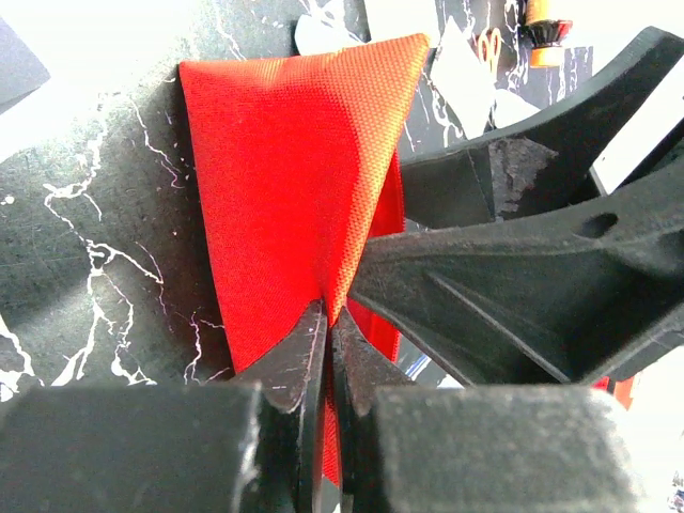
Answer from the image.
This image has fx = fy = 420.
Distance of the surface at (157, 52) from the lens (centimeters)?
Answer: Roughly 19 cm from the viewpoint.
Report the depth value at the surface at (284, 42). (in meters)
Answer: Approximately 0.24 m.
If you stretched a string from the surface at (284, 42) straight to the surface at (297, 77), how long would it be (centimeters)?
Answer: Roughly 12 cm.
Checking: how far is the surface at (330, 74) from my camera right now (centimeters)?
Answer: Approximately 13 cm.
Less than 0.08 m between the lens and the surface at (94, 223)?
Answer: No
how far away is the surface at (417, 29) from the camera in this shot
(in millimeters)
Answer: About 314 mm from the camera.
